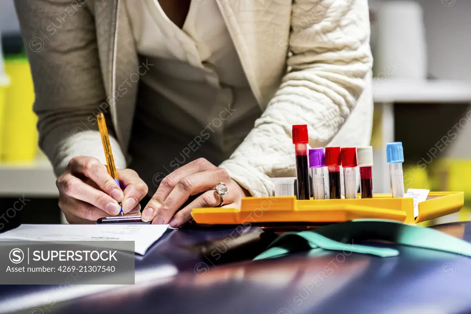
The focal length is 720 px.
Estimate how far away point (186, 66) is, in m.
1.272
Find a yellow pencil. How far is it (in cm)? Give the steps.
Pixel: (108, 150)
Edges: (99, 113), (122, 215)
Size in the image = sqrt((122 - 99)^2 + (215 - 113)^2) = 105 px
True size: about 14.9 cm
Depth = focal length * true size / size in the image = 720 * 14.9 / 105 = 102.2 cm
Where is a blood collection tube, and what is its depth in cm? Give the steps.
Pixel: (301, 160)
Edges: (299, 125), (303, 199)
Size in the image = sqrt((303 - 299)^2 + (199 - 125)^2) = 74 px
True size: about 9.0 cm
Depth = focal length * true size / size in the image = 720 * 9.0 / 74 = 87.6 cm
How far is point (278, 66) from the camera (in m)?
1.261
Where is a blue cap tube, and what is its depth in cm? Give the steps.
Pixel: (395, 168)
Edges: (393, 142), (398, 197)
Size in the image = sqrt((398 - 393)^2 + (197 - 142)^2) = 55 px
True size: about 6.4 cm
Depth = focal length * true size / size in the image = 720 * 6.4 / 55 = 83.8 cm
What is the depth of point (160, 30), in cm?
120.4
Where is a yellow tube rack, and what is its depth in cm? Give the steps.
Pixel: (330, 209)
Edges: (191, 214), (462, 205)
Size in the image = sqrt((462 - 191)^2 + (214 - 205)^2) = 271 px
True size: about 30.3 cm
Depth = focal length * true size / size in the image = 720 * 30.3 / 271 = 80.5 cm
